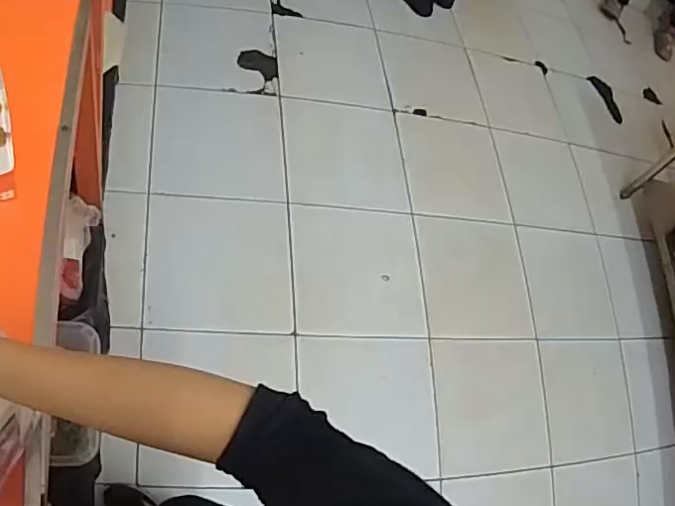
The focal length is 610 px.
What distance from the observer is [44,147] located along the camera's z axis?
0.68m

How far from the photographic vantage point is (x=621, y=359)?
2087 millimetres

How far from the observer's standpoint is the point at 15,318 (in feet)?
2.12

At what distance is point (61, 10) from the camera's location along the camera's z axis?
2.506 feet

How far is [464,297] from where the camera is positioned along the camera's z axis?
1.90 m

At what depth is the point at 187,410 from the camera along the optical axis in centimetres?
35.0

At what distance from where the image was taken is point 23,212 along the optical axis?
0.64 meters

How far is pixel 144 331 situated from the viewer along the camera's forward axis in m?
1.48

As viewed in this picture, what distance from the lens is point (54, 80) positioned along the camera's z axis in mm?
716
